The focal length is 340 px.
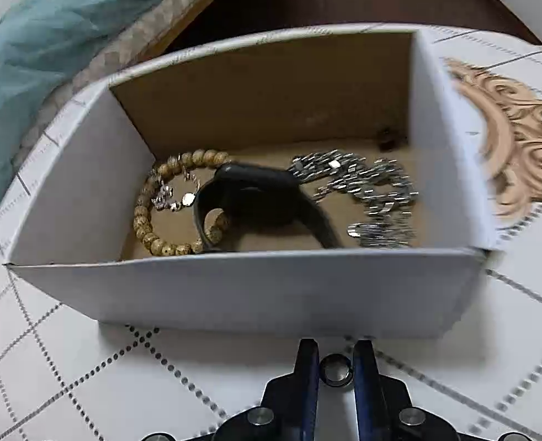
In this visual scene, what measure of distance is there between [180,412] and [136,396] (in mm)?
27

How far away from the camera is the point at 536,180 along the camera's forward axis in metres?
0.146

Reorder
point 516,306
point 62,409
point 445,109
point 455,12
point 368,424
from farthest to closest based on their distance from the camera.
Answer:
point 455,12 > point 62,409 > point 516,306 > point 445,109 > point 368,424

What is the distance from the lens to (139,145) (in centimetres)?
20.9

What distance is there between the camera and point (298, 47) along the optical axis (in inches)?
5.82

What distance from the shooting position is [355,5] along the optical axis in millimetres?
1388

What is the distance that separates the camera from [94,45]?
459mm

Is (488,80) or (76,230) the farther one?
(488,80)

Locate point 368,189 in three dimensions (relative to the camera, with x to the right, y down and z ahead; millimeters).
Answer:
(48, -16, 165)

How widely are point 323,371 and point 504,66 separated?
0.879 ft

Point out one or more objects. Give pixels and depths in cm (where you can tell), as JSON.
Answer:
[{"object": "wooden bead bracelet", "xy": [161, 214]}, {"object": "box", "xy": [249, 292], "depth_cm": 9.2}, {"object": "black strap", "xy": [266, 209], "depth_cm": 15.6}, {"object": "ring", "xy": [335, 370]}]

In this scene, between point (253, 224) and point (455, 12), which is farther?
point (455, 12)

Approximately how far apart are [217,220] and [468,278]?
0.125 m

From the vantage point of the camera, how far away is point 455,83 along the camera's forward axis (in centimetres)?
20.7

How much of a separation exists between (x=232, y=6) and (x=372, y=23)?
945 millimetres

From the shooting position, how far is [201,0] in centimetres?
75.5

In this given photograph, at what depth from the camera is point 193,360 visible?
143mm

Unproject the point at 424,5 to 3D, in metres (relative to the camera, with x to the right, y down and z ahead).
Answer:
(0.668, -1.080, 1.295)
